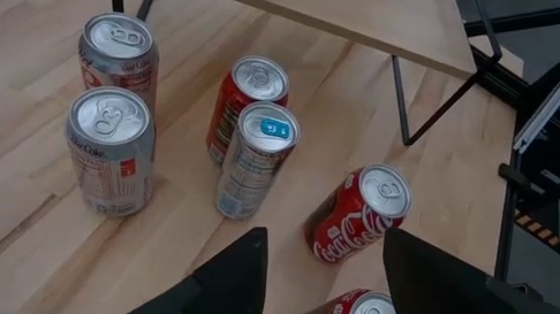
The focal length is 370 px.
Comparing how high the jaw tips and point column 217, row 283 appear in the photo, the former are higher.
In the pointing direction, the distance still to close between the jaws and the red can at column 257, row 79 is 25.7 centimeters.
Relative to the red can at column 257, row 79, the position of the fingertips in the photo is lower.
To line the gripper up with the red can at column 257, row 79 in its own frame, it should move 4.4 centimeters to the left and 2.6 centimeters up.
